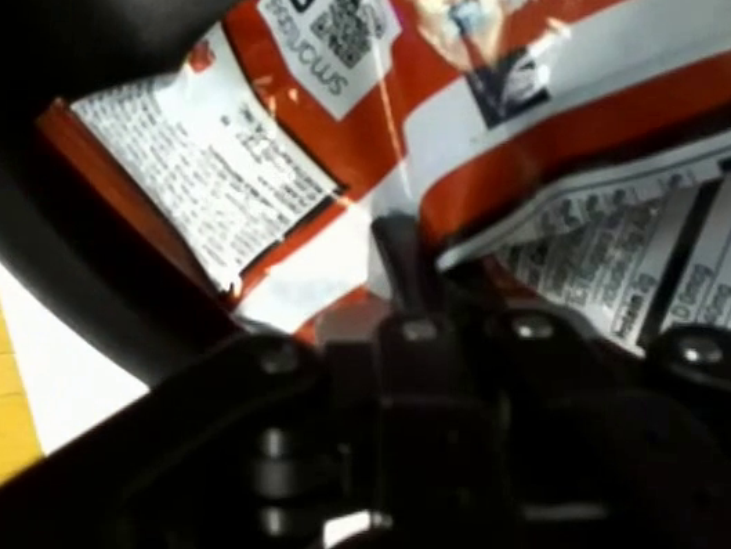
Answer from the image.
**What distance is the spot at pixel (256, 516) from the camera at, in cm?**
~12.7 centimetres

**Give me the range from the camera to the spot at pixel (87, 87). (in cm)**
~20.6 centimetres

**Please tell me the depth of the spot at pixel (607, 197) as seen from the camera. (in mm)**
~157 millimetres

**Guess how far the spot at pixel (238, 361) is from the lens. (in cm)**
~12.0 centimetres

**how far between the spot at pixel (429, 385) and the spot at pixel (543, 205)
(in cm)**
~5.0 centimetres

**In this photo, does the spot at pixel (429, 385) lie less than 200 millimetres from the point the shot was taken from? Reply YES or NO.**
YES

